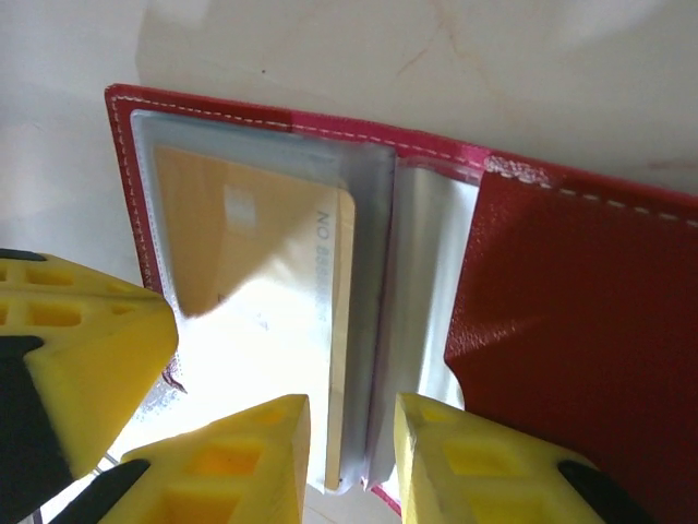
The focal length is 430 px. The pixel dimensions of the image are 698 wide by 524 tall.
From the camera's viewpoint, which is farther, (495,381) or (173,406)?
(173,406)

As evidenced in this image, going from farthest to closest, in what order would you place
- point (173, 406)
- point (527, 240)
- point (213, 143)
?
point (173, 406) > point (213, 143) > point (527, 240)

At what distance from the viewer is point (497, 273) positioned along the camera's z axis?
0.069 meters

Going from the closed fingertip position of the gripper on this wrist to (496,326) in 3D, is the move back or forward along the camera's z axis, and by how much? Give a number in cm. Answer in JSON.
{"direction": "back", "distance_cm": 2.1}

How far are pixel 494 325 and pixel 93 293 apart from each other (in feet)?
0.315

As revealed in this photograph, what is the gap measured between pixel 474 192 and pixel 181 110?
0.240 ft

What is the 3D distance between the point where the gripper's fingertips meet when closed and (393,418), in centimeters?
1.5

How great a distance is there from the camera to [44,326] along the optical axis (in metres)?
0.089

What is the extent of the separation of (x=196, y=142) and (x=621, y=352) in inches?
3.46

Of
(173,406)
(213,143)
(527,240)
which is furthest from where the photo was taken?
(173,406)

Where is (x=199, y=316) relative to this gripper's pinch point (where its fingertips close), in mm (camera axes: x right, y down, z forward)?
(-42, -19, 24)

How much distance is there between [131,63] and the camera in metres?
0.110

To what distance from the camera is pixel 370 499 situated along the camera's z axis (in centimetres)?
13.3

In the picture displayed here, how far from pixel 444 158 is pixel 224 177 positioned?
46 millimetres

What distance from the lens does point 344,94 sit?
0.082 metres

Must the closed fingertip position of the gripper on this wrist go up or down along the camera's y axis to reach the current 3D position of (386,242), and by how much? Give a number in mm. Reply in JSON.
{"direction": "up", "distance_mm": 37}

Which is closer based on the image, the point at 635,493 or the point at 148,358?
the point at 635,493

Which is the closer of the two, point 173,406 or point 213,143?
point 213,143

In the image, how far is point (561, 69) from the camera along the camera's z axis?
2.47 inches

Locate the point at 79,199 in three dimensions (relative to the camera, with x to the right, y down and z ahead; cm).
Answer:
(-9.6, -2.3, 15.2)

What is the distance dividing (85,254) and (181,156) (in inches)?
3.92

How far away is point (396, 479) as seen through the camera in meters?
0.112

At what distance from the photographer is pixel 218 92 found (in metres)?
0.099

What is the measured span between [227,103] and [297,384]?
0.068 meters

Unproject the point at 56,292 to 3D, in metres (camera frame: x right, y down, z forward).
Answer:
(-0.069, 0.007, 0.101)

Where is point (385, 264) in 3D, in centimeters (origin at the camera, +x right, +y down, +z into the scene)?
(0.8, 0.1, 8.6)

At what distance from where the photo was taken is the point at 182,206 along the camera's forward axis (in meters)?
0.102
